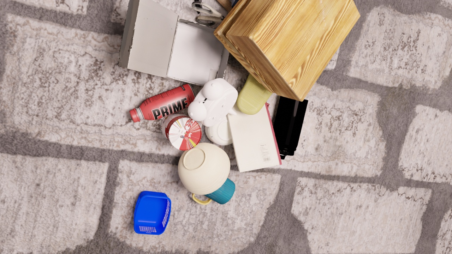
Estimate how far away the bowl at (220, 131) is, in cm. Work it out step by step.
Opposite edges: (221, 119), (228, 144)
True size ≈ 7.9 cm
Size in pixels = √((228 - 221)² + (144 - 119)²) = 26 px
Focal length ≈ 320 px
Depth = focal length × true size / size in pixels = 320 × 7.9 / 26 = 97.2 cm
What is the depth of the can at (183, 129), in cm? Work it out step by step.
Opposite edges: (168, 115), (193, 147)
True size ≈ 11.0 cm
Size in pixels = √((193 - 168)² + (147 - 115)²) = 41 px
Depth = focal length × true size / size in pixels = 320 × 11.0 / 41 = 85.9 cm
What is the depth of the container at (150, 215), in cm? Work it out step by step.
Opposite edges: (152, 191), (152, 234)
True size ≈ 12.3 cm
Size in pixels = 234 - 191 = 43 px
Depth = focal length × true size / size in pixels = 320 × 12.3 / 43 = 91.5 cm
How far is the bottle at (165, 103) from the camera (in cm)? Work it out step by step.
Opposite edges: (130, 116), (193, 92)
True size ≈ 18.2 cm
Size in pixels = √((193 - 130)² + (116 - 92)²) = 67 px
Depth = focal length × true size / size in pixels = 320 × 18.2 / 67 = 86.9 cm
